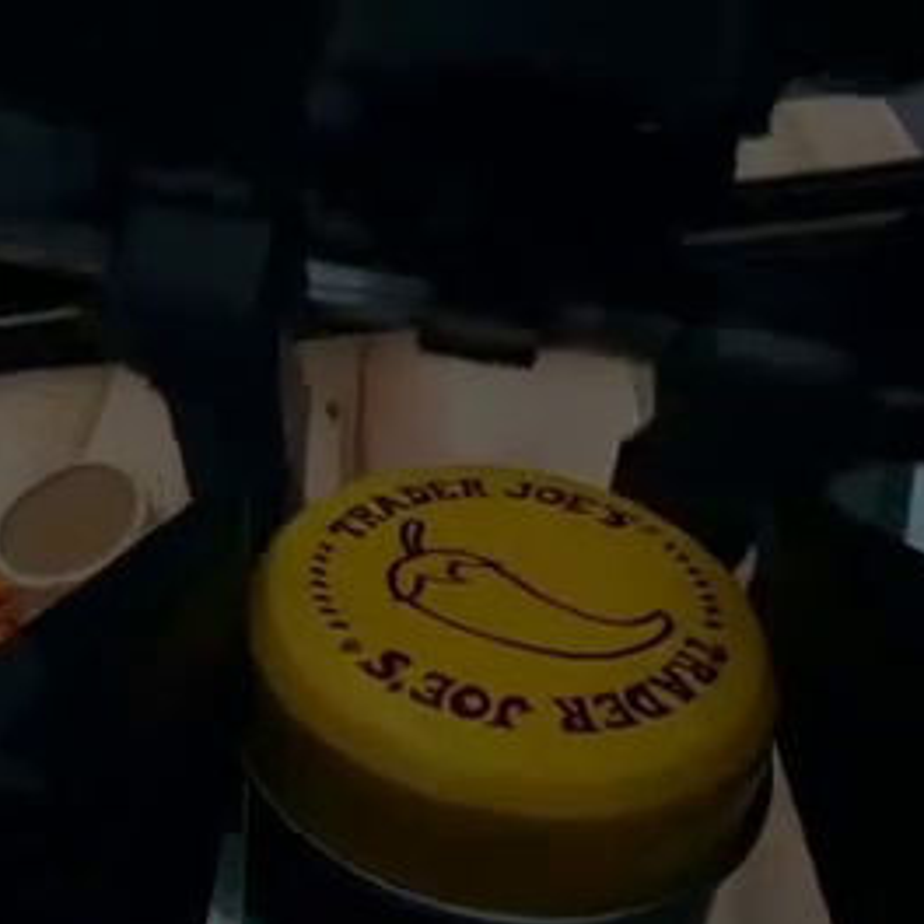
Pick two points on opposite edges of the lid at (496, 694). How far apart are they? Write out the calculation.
Real size ≈ 3.9 cm
Edge pixels: (257, 694), (771, 694)
Apparent size = 771 - 257 = 514 px
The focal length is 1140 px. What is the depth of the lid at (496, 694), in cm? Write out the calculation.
Depth = focal length * real size / apparent size = 1140 * 3.9 / 514 = 8.6 cm
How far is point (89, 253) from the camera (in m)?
0.17
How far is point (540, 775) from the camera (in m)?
0.08
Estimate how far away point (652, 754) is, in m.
0.08
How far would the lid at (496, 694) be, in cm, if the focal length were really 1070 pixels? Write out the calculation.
Depth = focal length * real size / apparent size = 1070 * 3.9 / 514 = 8.1 cm
